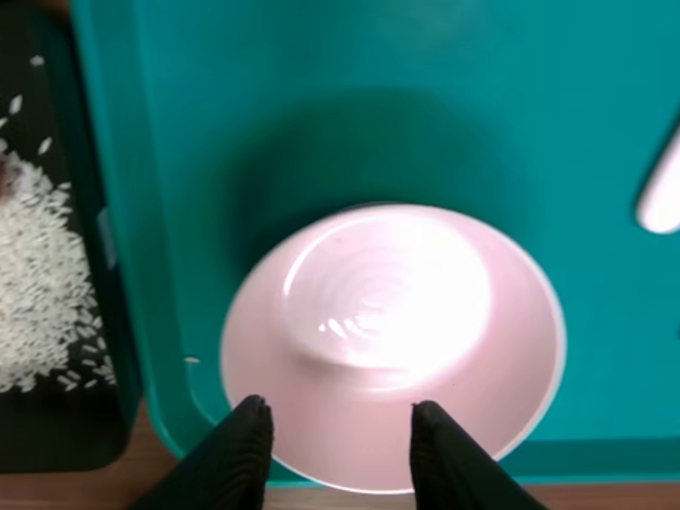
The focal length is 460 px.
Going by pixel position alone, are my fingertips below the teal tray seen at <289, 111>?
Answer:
yes
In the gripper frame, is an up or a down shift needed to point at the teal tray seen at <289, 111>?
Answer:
up
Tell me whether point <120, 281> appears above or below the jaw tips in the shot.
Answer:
above
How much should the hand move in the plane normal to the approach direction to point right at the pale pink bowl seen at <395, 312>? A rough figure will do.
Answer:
right: 2 cm, then down: 4 cm
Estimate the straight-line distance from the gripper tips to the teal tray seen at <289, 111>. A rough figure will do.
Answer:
~12 cm
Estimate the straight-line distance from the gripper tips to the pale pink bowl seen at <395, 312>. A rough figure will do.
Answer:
~11 cm
